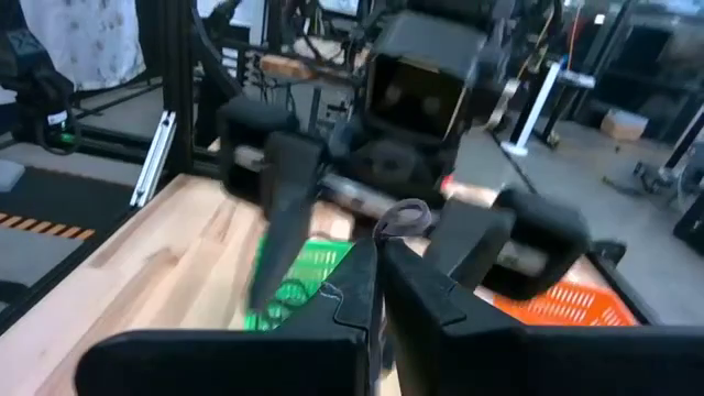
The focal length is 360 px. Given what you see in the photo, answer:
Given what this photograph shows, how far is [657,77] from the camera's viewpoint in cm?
434.5

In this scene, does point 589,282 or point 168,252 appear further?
point 589,282

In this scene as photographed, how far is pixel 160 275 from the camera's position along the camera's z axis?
1.354ft

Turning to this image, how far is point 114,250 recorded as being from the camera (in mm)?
432

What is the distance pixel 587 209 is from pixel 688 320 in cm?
116.0

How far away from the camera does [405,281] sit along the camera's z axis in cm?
7.9

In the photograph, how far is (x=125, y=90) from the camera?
3160mm

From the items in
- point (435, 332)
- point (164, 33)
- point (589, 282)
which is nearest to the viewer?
point (435, 332)

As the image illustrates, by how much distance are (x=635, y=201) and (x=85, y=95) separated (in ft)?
15.835

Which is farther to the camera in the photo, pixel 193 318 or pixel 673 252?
pixel 673 252

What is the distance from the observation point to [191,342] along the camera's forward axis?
0.034 meters

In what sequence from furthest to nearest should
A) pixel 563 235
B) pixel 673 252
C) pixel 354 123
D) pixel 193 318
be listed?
pixel 673 252 → pixel 193 318 → pixel 354 123 → pixel 563 235

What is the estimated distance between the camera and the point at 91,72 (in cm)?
282.7

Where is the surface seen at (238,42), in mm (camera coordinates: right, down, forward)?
(-497, -676, 1587)

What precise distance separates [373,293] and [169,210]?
51.9cm

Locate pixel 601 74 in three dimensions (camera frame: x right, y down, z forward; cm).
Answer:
(316.7, -152.0, 448.7)

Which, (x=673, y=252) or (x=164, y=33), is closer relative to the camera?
(x=164, y=33)

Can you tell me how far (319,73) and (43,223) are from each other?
1347 millimetres

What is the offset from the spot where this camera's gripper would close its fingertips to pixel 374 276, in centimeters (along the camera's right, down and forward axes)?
(-0.5, 0.0, -2.9)

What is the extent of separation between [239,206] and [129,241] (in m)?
0.161

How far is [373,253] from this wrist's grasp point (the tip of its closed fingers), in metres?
0.017

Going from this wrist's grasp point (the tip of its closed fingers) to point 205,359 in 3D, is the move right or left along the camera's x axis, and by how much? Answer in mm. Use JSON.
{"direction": "left", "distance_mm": 24}

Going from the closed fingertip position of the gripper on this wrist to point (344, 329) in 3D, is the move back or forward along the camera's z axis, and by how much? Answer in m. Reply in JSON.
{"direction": "back", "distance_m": 0.051}

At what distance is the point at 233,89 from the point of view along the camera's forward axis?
53.6 centimetres

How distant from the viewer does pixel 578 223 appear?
6.02 inches

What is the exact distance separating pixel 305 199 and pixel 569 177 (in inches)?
156.41

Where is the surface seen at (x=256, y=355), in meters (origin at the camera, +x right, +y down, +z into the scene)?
(-0.009, 0.015, 0.034)
